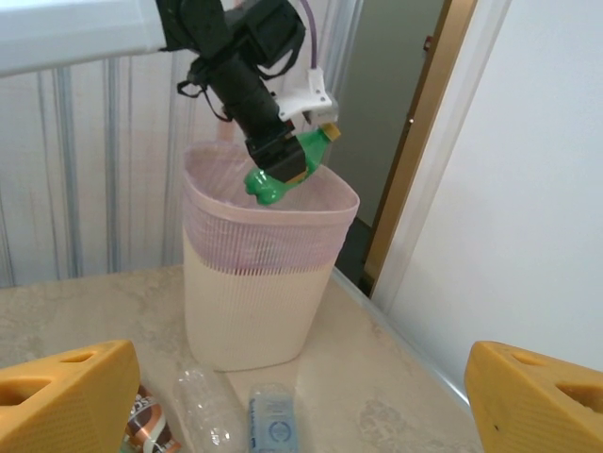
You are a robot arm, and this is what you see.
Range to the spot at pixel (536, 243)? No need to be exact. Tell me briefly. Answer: 601 mm, roughly.
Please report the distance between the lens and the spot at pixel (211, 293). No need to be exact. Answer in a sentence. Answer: It's roughly 513 mm from the lens.
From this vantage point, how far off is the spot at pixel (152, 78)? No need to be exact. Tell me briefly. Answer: Maybe 683 mm.
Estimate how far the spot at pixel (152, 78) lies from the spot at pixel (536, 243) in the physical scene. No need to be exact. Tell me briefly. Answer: Around 730 mm, point to point.
